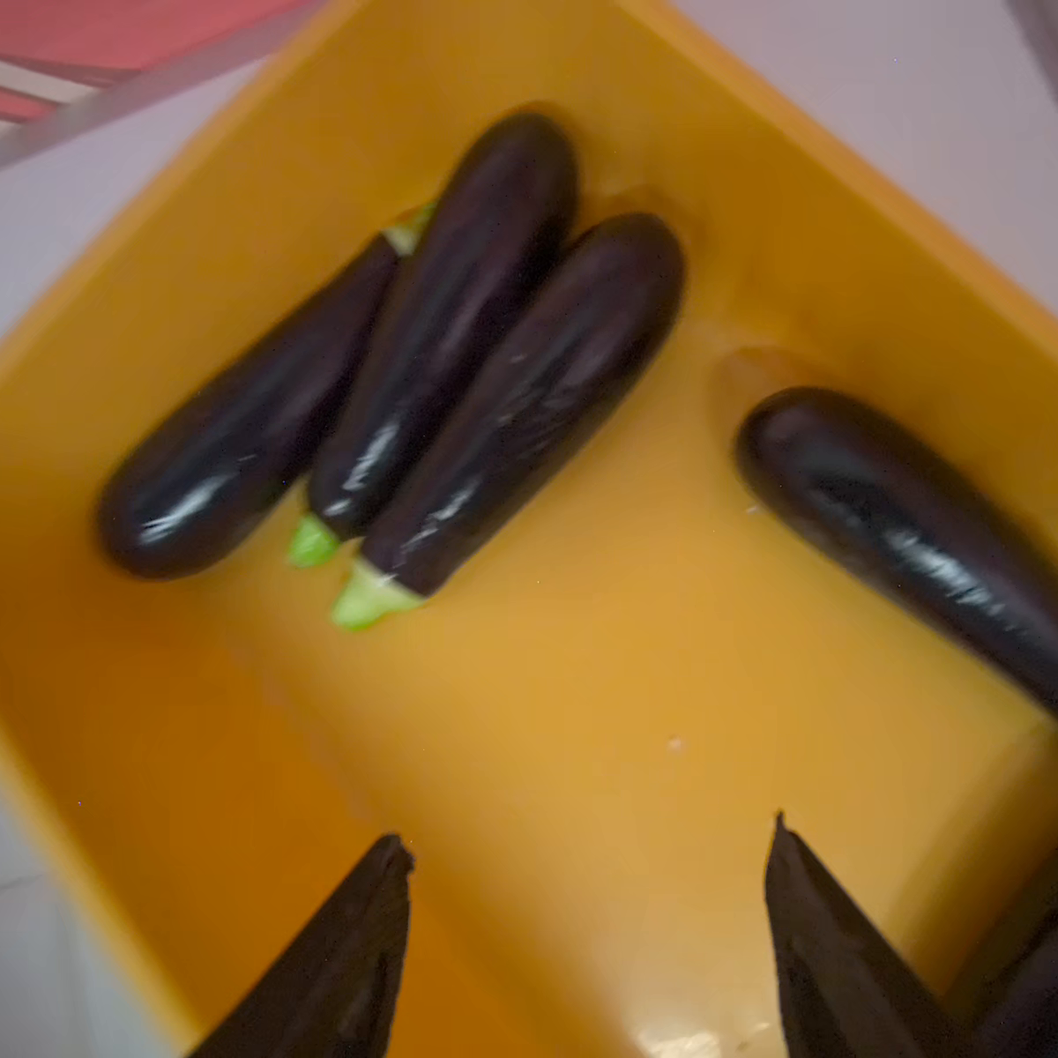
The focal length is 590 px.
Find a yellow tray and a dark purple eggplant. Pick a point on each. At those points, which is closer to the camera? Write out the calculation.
Yellow tray: at (647, 681), depth ~ 19.8 cm
Dark purple eggplant: at (859, 487), depth ~ 16.4 cm
Depths: 16.4 < 19.8
Closer: dark purple eggplant
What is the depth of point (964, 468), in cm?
17.4
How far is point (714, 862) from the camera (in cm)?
18.8
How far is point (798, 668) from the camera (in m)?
0.191
